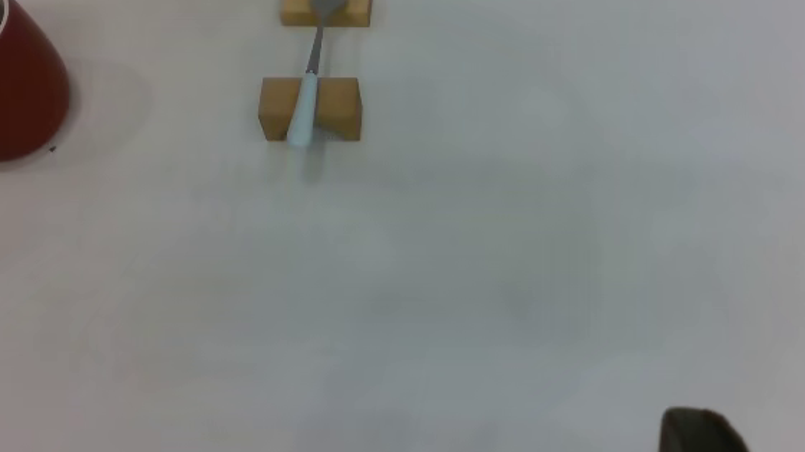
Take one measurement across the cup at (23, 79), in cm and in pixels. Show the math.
Physical size ≈ 9.0 cm
Edge pixels: (23, 10), (23, 155)
Size in pixels = 155 − 10 = 145 px
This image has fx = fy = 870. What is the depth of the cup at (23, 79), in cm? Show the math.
Depth = focal length × physical size / size in pixels = 870 × 9.0 / 145 = 54.0 cm
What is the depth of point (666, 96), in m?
0.58
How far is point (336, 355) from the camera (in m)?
0.49
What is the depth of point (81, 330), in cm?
50.4
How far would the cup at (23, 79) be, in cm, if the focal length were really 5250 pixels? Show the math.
Depth = focal length × physical size / size in pixels = 5250 × 9.0 / 145 = 325.9 cm
